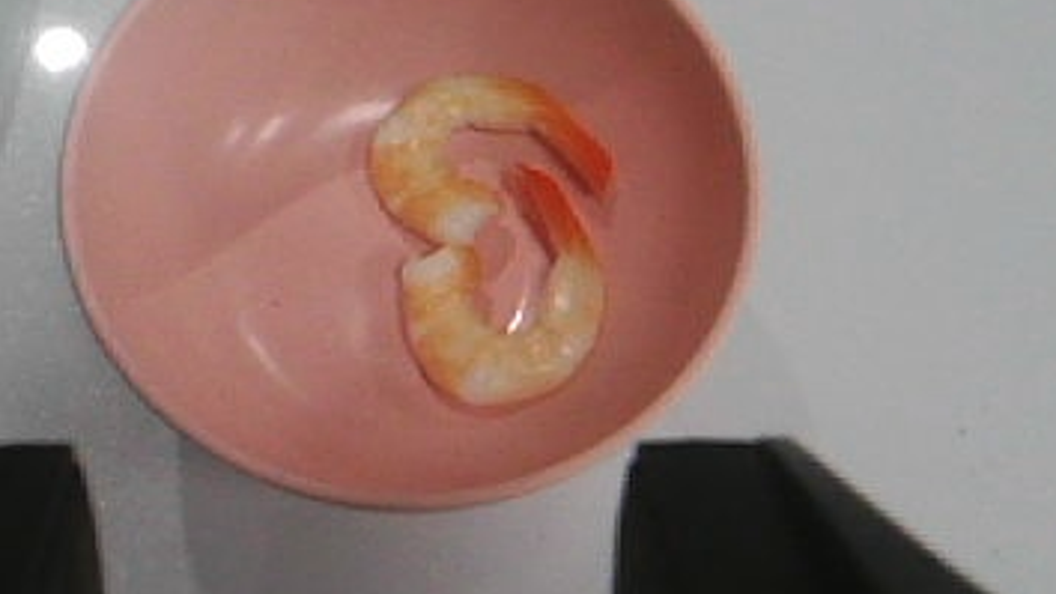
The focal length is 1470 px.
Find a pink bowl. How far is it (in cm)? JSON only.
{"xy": [234, 252], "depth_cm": 33.0}
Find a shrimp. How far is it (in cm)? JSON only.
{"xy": [481, 362], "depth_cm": 31.3}
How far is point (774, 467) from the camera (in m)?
0.106
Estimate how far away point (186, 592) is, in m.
0.309
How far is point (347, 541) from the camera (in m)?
0.313
